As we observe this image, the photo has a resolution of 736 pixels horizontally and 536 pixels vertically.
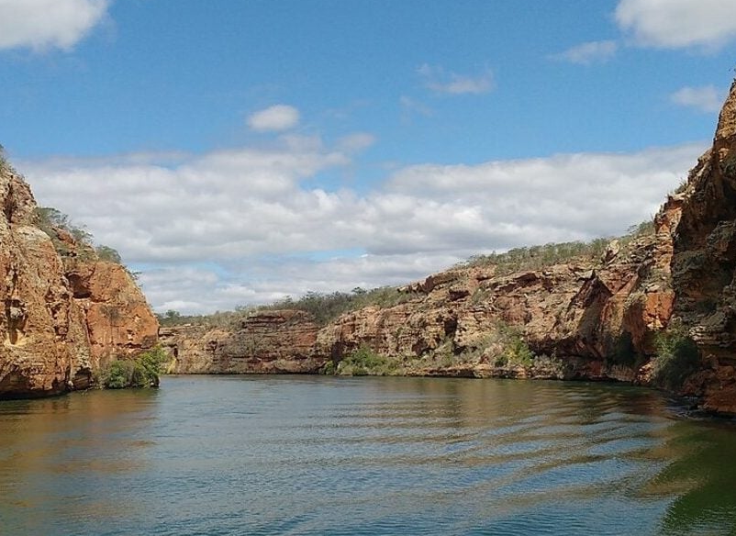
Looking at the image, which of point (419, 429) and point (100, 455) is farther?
point (419, 429)

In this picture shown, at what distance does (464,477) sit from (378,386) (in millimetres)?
49401

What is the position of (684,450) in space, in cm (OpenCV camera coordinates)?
(941, 541, 2323)

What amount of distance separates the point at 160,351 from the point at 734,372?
48.9 metres

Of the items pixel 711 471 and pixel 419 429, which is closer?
pixel 711 471

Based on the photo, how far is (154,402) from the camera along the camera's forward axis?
156 feet

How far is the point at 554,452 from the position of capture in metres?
24.1

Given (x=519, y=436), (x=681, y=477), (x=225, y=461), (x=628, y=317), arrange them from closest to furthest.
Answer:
(x=681, y=477) < (x=225, y=461) < (x=519, y=436) < (x=628, y=317)

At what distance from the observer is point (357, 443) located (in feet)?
89.2

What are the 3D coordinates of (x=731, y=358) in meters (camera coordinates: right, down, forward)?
(13.47, 3.33, 28.74)

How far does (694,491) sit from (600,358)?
173ft

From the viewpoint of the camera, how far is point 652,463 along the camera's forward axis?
69.8 feet

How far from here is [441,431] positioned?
30702 mm

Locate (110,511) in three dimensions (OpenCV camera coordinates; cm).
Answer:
(-525, 496, 1593)

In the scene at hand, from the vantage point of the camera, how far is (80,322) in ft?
189

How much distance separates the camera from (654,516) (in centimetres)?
1553

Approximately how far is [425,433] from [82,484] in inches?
578

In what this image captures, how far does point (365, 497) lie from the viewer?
17643 millimetres

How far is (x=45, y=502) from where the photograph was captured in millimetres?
16550

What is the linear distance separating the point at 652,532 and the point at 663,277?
144 feet

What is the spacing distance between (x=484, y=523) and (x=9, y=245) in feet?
119

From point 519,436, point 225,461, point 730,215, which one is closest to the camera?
point 225,461

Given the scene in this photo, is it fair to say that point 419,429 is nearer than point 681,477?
No
